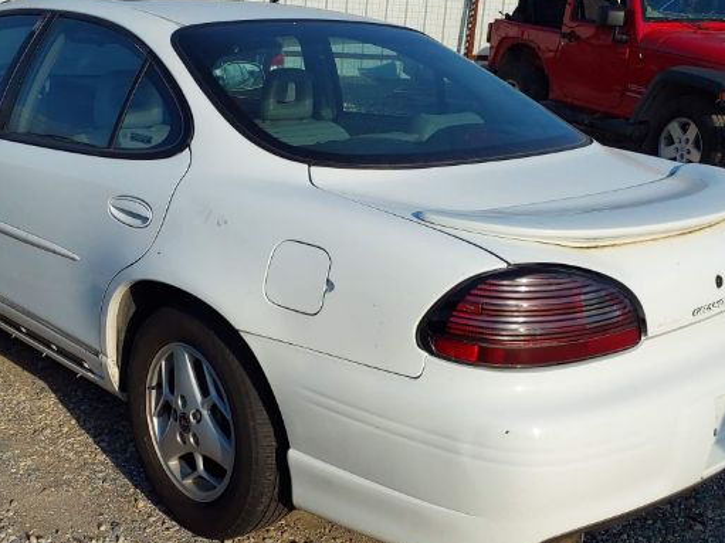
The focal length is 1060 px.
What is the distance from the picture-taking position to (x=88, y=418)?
384cm

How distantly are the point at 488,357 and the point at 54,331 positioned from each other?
1725 mm

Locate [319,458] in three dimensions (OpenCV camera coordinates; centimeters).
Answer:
(-11, 47, 262)

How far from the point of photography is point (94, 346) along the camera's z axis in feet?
10.8

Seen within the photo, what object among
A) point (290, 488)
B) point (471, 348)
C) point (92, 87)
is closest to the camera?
point (471, 348)

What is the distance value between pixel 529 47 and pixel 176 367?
827 centimetres

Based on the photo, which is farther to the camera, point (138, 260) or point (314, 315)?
point (138, 260)

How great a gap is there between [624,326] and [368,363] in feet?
1.98

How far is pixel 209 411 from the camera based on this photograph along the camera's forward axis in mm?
2944

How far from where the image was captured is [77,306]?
3320 millimetres

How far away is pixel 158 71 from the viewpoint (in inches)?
128

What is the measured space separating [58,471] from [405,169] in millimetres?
1560

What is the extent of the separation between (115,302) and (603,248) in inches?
57.5

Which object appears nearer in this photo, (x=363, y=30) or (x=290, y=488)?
(x=290, y=488)

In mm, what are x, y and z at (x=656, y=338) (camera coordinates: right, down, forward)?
(703, 161, 2554)

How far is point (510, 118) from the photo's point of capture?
3.52m

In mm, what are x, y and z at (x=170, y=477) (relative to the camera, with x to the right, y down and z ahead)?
(-575, 617, 3133)

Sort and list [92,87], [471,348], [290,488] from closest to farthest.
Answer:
1. [471,348]
2. [290,488]
3. [92,87]

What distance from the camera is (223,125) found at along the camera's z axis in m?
3.02

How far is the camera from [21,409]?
3905 millimetres

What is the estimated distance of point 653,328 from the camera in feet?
8.34

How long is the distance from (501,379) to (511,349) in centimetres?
7
